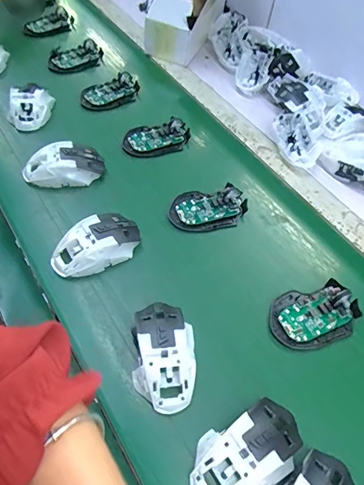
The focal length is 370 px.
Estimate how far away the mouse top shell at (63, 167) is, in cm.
55.6
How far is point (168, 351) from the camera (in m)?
0.383
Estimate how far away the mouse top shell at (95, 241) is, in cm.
47.5
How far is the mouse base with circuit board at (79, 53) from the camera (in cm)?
75.1
